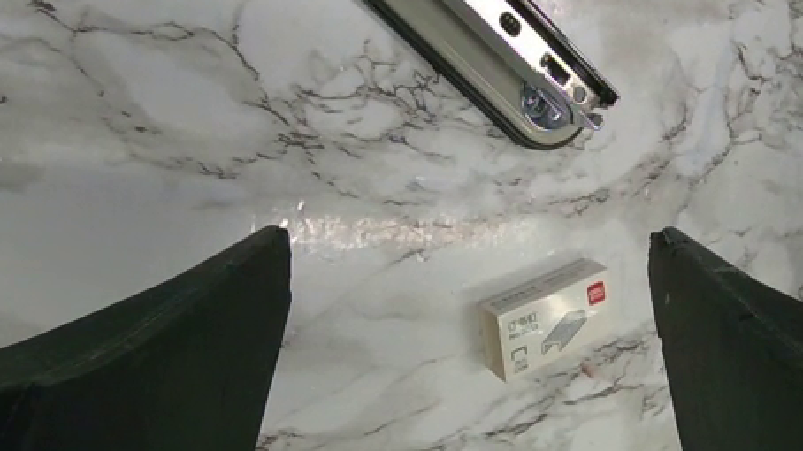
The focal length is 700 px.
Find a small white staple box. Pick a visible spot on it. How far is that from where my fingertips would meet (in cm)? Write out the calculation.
Where the fingertips would meet: at (470, 242), depth ≈ 14.9 cm
Small white staple box: at (540, 322), depth ≈ 27.1 cm
Forward = object depth - fingertip depth = 27.1 - 14.9 = 12.2 cm
Right of the fingertips ≈ 2.2 cm
Down from the fingertips ≈ 4.7 cm
Distance = √(forward² + right² + down²) = √(12.2² + 2.2² + 4.7²) = 13.3 cm
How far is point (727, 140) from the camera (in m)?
0.331
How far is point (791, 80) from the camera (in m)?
0.349
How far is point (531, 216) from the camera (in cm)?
27.8
